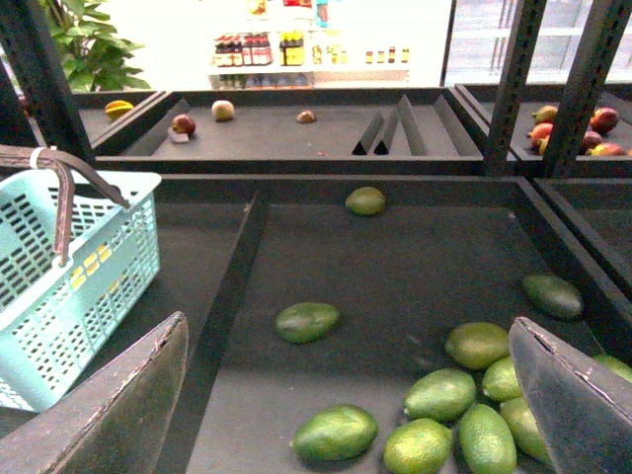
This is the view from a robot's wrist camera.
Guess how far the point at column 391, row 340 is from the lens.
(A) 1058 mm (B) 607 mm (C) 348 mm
(B)
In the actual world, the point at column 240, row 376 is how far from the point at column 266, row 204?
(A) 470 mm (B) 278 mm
(A)
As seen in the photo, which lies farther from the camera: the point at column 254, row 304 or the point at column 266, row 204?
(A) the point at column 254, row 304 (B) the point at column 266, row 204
(B)
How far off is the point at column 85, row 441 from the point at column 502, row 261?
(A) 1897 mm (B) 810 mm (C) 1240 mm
(B)
